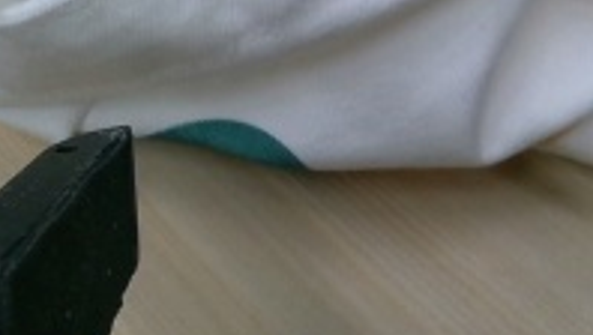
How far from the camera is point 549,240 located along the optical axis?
0.17m

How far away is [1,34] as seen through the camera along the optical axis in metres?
0.14

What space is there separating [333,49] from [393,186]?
0.05m

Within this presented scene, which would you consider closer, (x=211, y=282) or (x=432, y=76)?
(x=432, y=76)

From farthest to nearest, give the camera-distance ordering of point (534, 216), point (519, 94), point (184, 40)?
1. point (534, 216)
2. point (519, 94)
3. point (184, 40)

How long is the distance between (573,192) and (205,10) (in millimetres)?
112

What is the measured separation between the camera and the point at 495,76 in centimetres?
14.7

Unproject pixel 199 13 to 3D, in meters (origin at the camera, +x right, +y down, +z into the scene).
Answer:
(-0.019, -0.030, 0.126)

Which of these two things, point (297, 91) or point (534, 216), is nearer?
point (297, 91)

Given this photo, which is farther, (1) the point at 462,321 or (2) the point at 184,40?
(1) the point at 462,321

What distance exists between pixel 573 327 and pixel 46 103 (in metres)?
0.14

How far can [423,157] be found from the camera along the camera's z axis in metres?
0.15

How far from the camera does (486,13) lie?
0.457 feet

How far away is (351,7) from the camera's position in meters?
0.13

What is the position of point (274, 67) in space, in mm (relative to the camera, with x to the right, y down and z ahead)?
(-5, -22, 140)

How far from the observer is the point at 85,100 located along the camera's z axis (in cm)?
15.3

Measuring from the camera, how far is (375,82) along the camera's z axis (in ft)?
0.47

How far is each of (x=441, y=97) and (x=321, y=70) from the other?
2.8cm

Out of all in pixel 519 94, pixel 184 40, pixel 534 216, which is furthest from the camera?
pixel 534 216

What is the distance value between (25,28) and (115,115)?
0.099 ft

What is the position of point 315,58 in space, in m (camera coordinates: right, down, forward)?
(0.004, -0.024, 0.141)

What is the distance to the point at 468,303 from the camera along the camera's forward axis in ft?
0.54

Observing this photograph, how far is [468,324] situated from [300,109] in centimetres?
6.8
